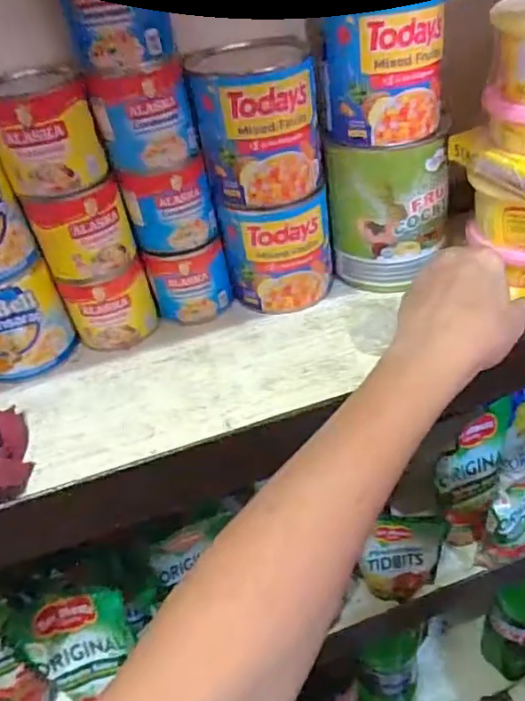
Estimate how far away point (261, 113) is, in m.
0.37
